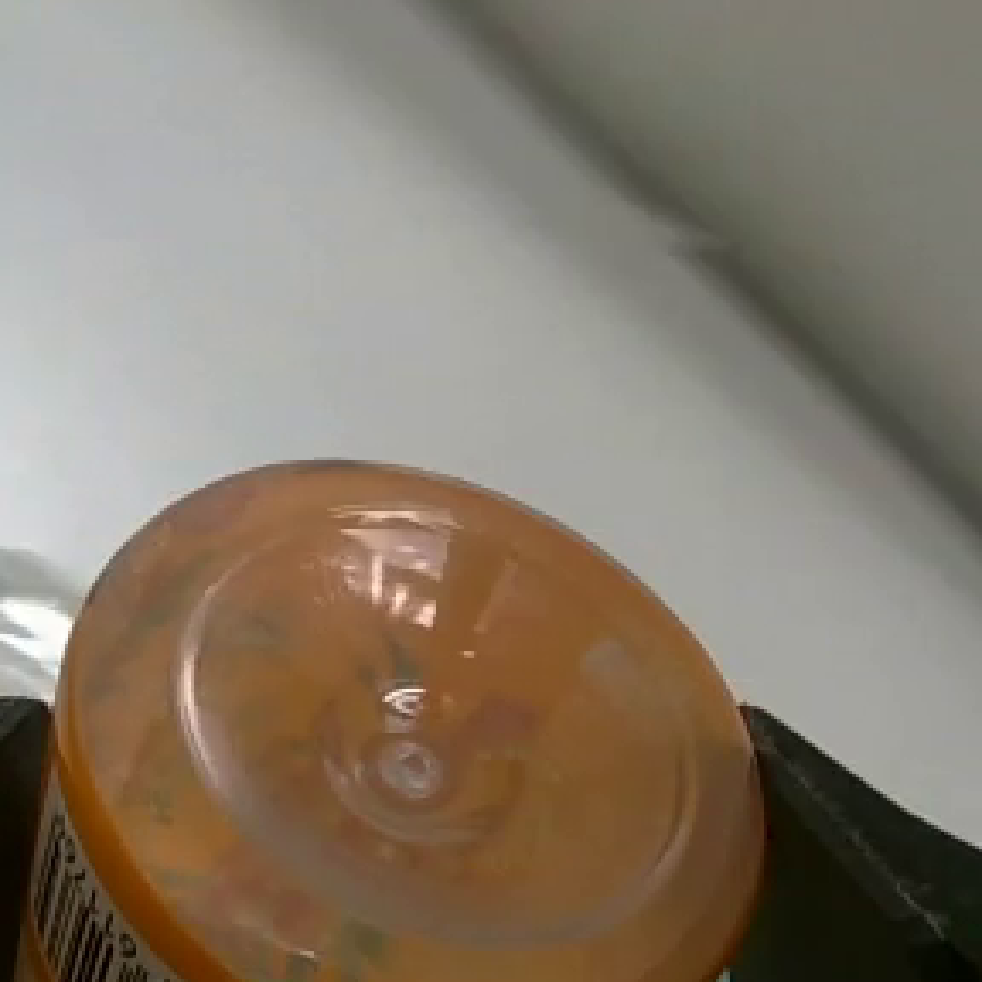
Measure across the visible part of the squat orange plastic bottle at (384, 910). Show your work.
True size ≈ 5.6 cm
Edges: (36, 860), (728, 961)
Size in the image = sqrt((728 - 36)^2 + (961 - 860)^2) = 699 px
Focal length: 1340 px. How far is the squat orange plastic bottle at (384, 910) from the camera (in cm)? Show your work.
Depth = focal length * true size / size in the image = 1340 * 5.6 / 699 = 10.7 cm
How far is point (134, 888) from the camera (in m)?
0.10
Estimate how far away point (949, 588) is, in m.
0.71
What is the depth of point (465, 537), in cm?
12.9
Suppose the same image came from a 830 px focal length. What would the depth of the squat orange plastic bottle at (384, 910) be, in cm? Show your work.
Depth = focal length * true size / size in the image = 830 * 5.6 / 699 = 6.6 cm
